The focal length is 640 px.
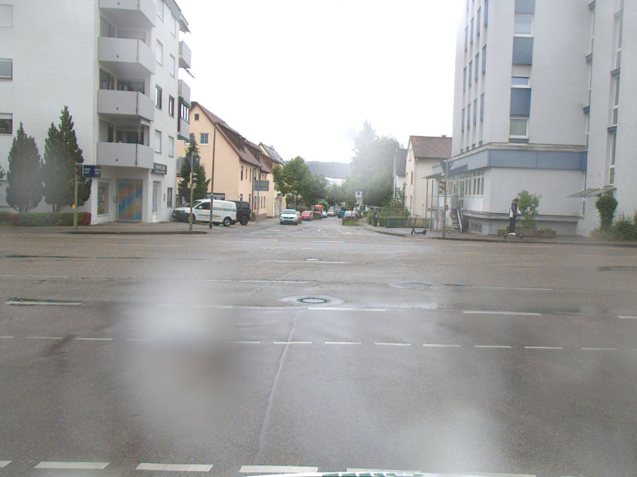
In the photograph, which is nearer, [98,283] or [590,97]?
[98,283]

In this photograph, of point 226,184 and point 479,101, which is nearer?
point 479,101

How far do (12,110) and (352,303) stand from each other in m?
29.1

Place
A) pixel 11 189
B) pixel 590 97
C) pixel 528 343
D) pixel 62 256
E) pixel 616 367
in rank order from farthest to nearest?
1. pixel 590 97
2. pixel 11 189
3. pixel 62 256
4. pixel 528 343
5. pixel 616 367

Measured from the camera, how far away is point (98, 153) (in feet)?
118

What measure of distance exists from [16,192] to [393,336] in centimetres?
2762

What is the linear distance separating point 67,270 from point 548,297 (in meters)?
12.2

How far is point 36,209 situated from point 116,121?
7285 mm

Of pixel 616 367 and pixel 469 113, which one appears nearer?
pixel 616 367

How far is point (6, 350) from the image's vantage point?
8.41 m

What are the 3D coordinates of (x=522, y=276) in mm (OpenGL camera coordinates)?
(5592, -1009, -17465)

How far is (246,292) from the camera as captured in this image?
47.1ft

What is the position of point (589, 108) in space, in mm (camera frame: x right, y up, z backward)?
(15262, 6961, -35630)

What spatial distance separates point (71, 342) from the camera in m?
8.88

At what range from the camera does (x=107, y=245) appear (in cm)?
2466

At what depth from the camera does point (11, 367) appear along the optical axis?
24.3 feet

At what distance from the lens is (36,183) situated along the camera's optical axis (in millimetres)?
32137

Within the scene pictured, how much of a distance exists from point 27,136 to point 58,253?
1348cm

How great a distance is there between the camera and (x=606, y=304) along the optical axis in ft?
43.3

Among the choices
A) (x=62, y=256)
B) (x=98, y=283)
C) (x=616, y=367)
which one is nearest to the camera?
(x=616, y=367)

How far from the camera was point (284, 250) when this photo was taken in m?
23.7

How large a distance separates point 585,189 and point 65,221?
27.8 m

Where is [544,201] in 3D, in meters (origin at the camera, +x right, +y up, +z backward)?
(13.12, 2.05, -36.91)
